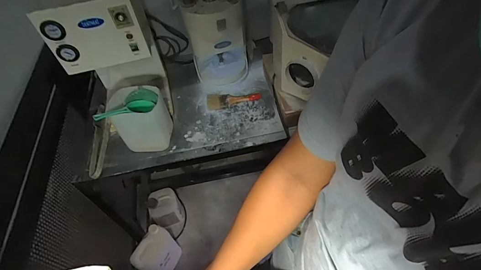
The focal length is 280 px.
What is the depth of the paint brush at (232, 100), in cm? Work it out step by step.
Edges: (206, 103), (261, 97)
Real size parallel to the image plane ≈ 20.7 cm
Size in pixels = √((261 - 206)² + (103 - 97)²) = 55 px
Distance = focal length × real size / size in pixels = 280 × 20.7 / 55 = 105.4 cm
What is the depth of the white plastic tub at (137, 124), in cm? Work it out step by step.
Edges: (108, 119), (172, 119)
Real size parallel to the image plane ≈ 20.9 cm
Size in pixels = 172 - 108 = 64 px
Distance = focal length × real size / size in pixels = 280 × 20.9 / 64 = 91.4 cm
